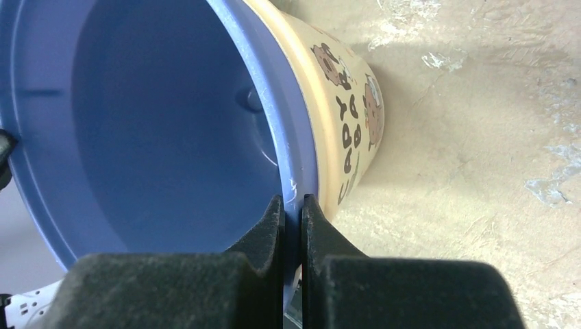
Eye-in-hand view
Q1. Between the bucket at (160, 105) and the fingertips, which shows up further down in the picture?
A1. the fingertips

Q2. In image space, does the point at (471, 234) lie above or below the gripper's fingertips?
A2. below

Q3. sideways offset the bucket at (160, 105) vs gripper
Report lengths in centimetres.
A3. left by 11.6

